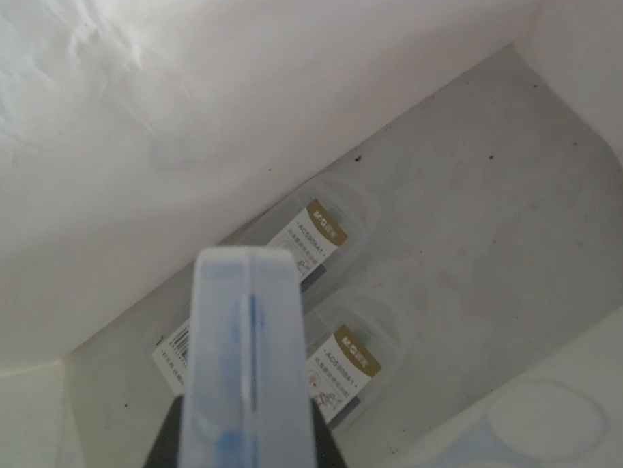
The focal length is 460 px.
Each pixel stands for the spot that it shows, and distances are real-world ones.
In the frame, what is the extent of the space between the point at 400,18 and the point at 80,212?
0.136m

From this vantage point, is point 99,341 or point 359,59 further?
point 99,341

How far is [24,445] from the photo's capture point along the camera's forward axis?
0.639 ft

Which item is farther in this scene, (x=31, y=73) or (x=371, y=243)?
(x=371, y=243)

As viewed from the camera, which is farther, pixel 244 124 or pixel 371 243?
pixel 371 243

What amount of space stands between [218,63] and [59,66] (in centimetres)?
5.2

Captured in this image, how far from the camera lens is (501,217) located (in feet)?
0.768

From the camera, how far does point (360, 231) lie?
23.6 cm

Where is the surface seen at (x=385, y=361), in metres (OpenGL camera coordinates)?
(0.032, -0.054, -0.233)

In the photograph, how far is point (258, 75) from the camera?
0.529 feet

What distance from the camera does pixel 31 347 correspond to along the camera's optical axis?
209mm

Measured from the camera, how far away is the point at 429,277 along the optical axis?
0.235m

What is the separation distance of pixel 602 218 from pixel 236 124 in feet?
0.566

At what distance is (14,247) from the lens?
0.152 meters

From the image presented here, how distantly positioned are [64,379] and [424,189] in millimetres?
209

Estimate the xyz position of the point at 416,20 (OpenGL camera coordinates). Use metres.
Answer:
(0.037, 0.073, -0.165)

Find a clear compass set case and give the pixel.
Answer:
(243, 331)

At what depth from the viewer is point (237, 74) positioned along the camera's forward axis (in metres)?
0.156
